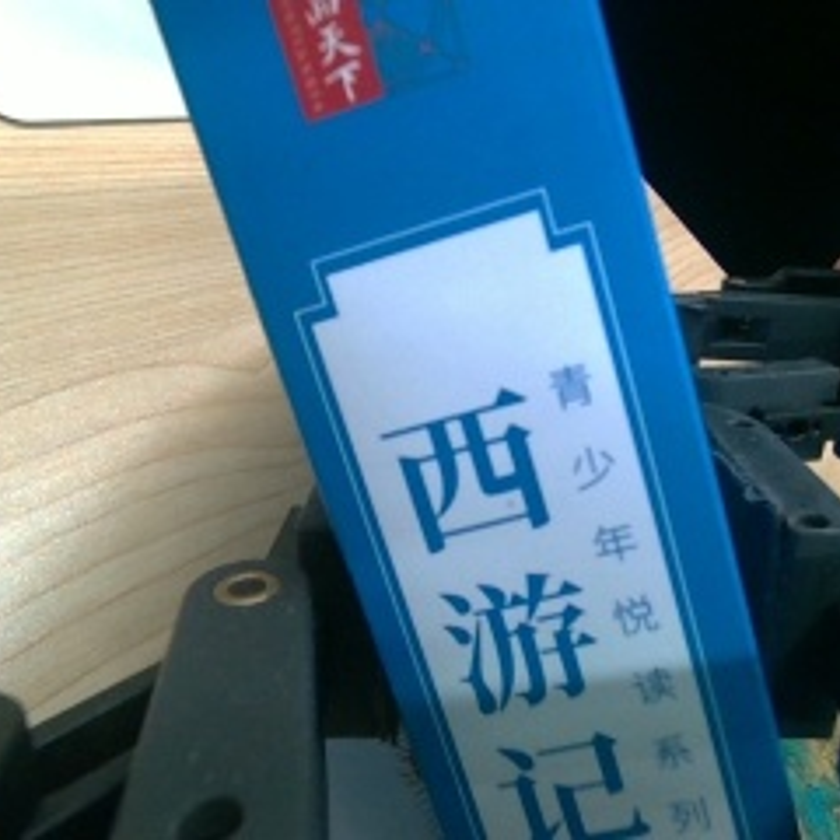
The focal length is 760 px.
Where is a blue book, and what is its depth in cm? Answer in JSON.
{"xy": [411, 124], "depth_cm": 5.8}
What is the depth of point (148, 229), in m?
0.22
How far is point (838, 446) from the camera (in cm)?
18.1
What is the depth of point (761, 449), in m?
0.09
